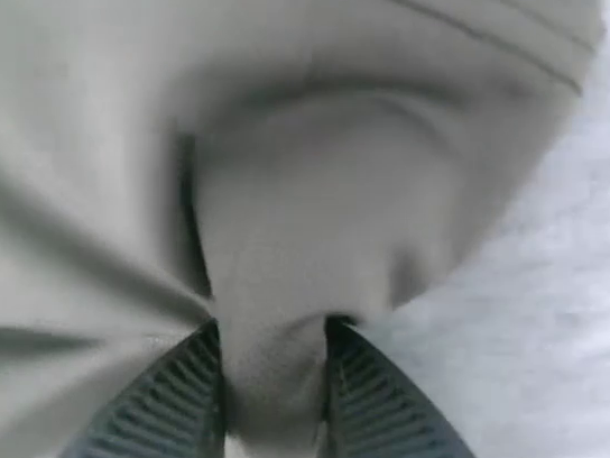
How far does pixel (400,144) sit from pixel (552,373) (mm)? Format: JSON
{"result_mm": 74}

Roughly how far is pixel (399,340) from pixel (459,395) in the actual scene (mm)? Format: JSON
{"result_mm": 24}

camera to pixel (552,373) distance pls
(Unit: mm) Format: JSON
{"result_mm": 131}

